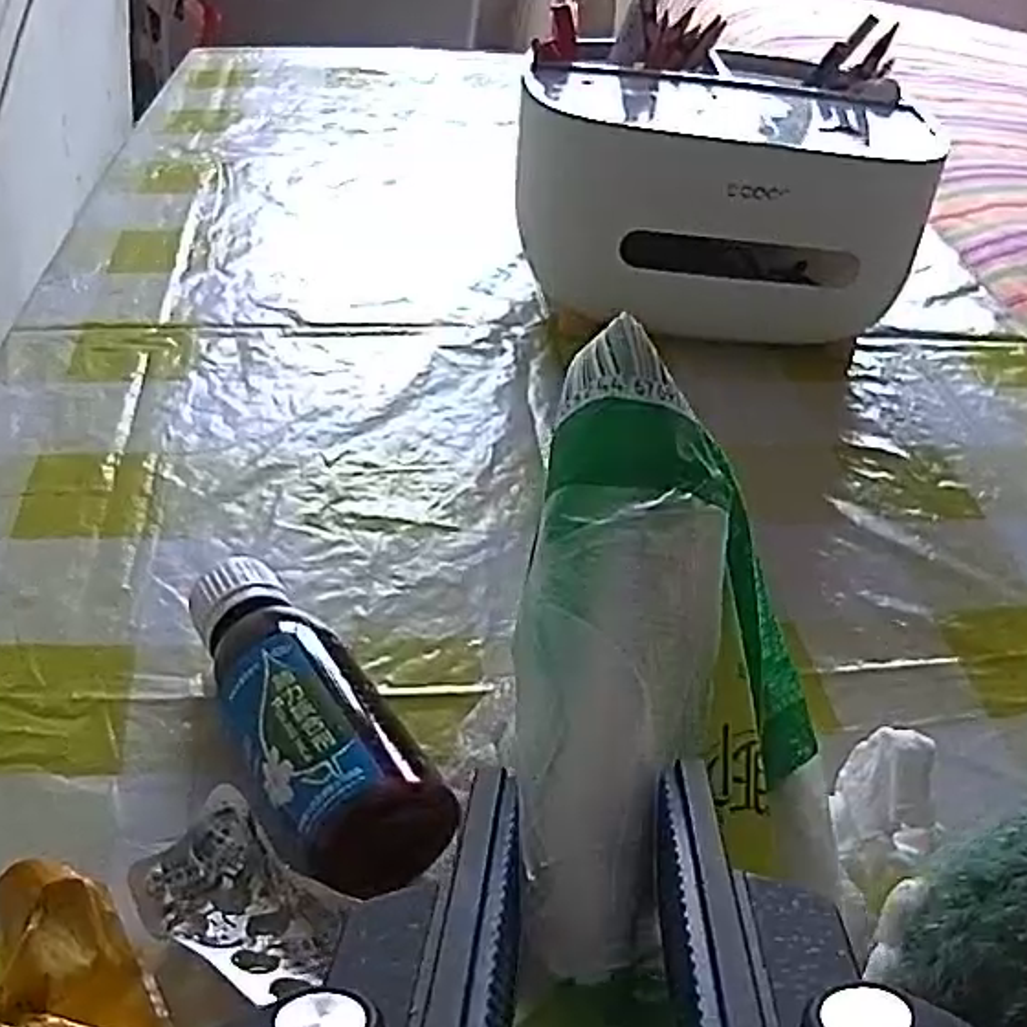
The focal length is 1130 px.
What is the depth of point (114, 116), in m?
1.420
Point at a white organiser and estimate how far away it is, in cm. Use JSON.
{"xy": [732, 211], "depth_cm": 48.6}
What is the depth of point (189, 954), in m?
0.255
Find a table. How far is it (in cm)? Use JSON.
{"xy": [375, 431], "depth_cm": 46.3}
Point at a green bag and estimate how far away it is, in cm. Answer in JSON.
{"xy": [640, 651], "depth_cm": 11.8}
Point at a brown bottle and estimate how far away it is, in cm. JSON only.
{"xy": [320, 752], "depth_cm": 27.6}
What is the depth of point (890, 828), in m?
0.275
